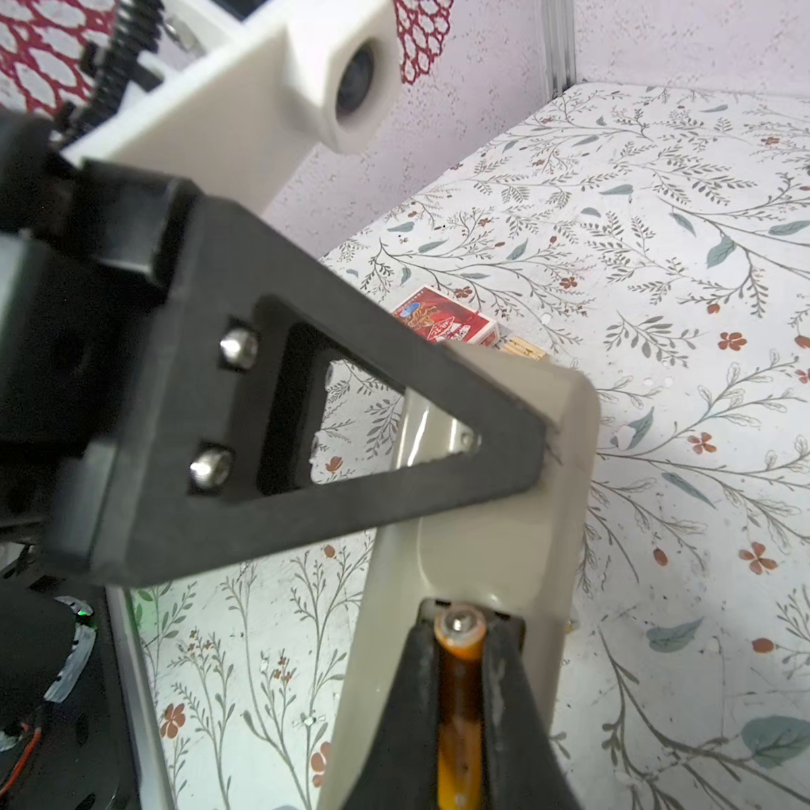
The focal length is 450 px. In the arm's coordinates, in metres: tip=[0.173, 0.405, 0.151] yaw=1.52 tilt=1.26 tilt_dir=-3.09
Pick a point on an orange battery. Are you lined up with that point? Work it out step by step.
Orange battery: pixel (460, 622)
Spot straight below the gripper: (456, 652)
Error right in the image ≈ 0.003 m
Error up in the image ≈ 0.002 m
Image right, in the arm's axes = (cos(yaw), sin(yaw)) = (cos(1.52), sin(1.52)) = (0.051, 0.999)
Image up, in the arm's axes = (-sin(yaw), cos(yaw)) = (-0.999, 0.051)
Move = error right × image right + error up × image up = 0.003 × (0.051, 0.999) + 0.002 × (-0.999, 0.051) = (-0.002, 0.003) m
Goal = tip + move = (0.173, 0.405) + (-0.002, 0.003) = (0.171, 0.408) m
Length of the move = √((-0.002)² + 0.003²) = 0.004 m
Lined up (within 0.02 m)? 0.004 < 0.02, so yes
